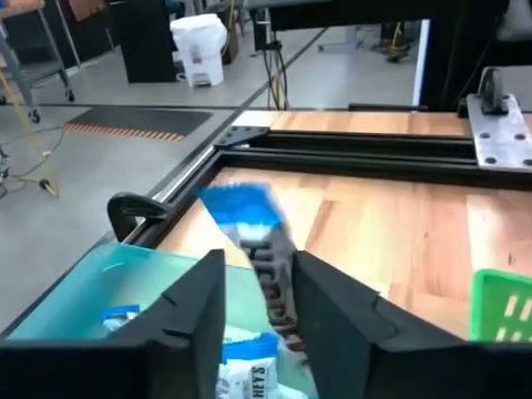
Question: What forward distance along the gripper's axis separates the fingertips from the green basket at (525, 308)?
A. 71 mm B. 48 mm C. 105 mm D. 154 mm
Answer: A. 71 mm

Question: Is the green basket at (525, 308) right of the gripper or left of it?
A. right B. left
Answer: A. right

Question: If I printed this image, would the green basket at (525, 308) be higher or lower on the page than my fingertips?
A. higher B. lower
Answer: B. lower

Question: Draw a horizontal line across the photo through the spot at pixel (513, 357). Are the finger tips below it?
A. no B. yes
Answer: A. no

